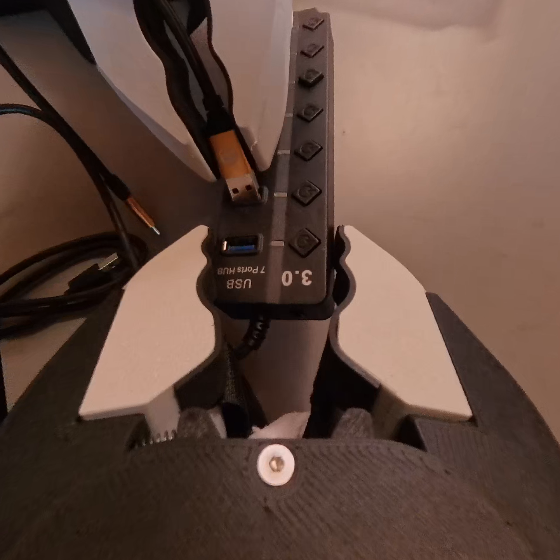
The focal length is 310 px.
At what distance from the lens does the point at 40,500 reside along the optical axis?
0.171ft

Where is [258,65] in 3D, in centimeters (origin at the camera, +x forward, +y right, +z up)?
(9.2, -0.7, 6.9)

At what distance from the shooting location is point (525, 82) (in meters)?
0.190

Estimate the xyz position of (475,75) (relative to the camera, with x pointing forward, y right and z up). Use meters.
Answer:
(0.190, 0.125, 0.132)

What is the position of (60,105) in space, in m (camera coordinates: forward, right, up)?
(0.186, -0.140, 0.112)

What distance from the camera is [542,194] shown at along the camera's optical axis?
0.188 m

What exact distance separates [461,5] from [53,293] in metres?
0.316

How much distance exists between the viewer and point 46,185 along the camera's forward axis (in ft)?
0.604

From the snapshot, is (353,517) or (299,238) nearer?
(353,517)

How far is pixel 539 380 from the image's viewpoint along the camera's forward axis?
0.184 metres

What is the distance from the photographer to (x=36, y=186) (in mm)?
184

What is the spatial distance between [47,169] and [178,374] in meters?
0.189

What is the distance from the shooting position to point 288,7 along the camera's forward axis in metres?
0.087

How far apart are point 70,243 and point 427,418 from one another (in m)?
0.193

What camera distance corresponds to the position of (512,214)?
18.7 centimetres

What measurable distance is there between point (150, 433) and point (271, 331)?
11.9 centimetres

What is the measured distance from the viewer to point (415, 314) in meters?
0.086

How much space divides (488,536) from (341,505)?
0.065ft
